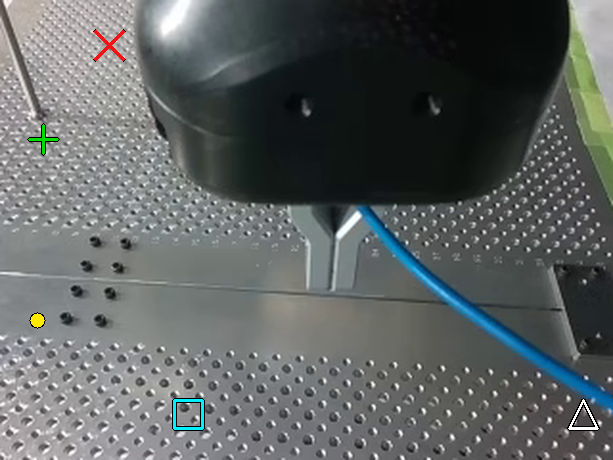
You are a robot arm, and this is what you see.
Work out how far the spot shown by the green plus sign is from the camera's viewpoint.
67.1cm
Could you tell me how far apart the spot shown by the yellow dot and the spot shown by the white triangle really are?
46.6cm
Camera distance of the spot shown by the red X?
80.7cm
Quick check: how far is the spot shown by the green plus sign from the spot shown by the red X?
20.5cm
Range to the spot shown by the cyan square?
45.5cm
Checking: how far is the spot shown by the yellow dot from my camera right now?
50.6cm
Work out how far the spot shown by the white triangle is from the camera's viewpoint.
47.2cm
